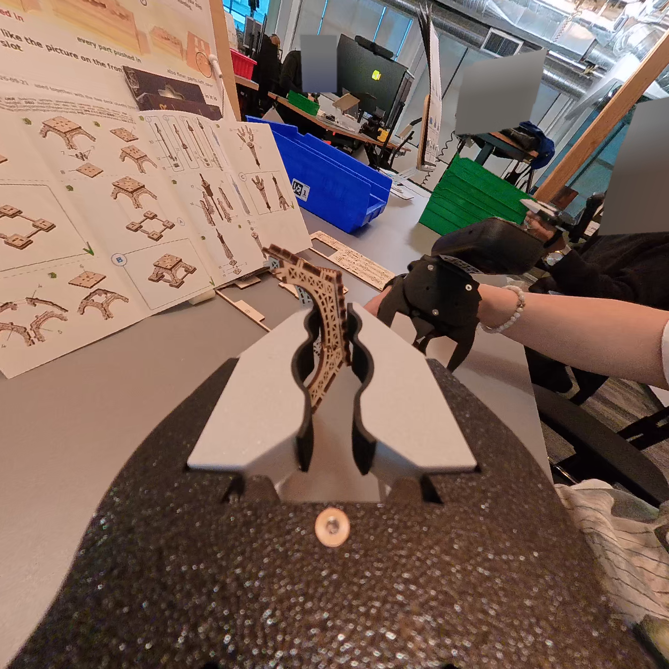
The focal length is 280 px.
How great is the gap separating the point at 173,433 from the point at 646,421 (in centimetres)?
125.1

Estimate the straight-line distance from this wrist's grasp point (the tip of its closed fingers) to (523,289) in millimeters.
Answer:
909

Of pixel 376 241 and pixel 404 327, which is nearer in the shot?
pixel 404 327

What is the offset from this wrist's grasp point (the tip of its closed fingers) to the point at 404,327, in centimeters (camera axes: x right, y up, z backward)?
(6.3, -0.8, -10.0)

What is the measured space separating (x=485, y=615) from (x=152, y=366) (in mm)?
232

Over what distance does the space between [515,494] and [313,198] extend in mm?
609

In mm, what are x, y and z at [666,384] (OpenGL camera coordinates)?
(386, -59, -326)

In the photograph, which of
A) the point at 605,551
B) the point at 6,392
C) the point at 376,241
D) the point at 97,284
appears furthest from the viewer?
the point at 376,241

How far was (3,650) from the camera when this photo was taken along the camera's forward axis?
0.105 metres

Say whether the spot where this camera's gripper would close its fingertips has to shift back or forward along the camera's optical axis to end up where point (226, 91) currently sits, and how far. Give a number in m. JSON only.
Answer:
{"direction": "forward", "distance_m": 0.209}

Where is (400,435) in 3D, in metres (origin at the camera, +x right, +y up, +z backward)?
(0.017, -0.025, -0.071)

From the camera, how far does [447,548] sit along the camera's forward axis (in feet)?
0.156

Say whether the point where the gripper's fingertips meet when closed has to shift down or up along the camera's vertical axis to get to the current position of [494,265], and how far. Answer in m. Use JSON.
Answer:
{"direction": "up", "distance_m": 0.035}

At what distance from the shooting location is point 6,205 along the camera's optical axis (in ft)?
0.573

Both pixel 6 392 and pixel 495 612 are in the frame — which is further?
pixel 6 392

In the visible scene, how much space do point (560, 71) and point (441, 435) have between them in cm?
738.7

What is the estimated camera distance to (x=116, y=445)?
0.166 meters

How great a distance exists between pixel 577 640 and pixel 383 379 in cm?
6.0

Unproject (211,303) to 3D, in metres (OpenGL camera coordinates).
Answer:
(-0.124, 0.031, -0.283)

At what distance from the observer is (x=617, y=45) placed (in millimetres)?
3543

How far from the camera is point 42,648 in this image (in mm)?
40

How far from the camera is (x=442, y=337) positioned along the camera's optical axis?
0.843 ft

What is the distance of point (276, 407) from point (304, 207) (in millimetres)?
594

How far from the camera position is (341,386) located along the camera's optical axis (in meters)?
0.270

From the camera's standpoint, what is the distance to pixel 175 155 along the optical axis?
0.890ft

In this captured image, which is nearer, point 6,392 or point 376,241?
point 6,392

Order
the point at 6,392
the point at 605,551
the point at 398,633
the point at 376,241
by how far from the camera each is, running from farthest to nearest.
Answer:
the point at 376,241, the point at 605,551, the point at 6,392, the point at 398,633
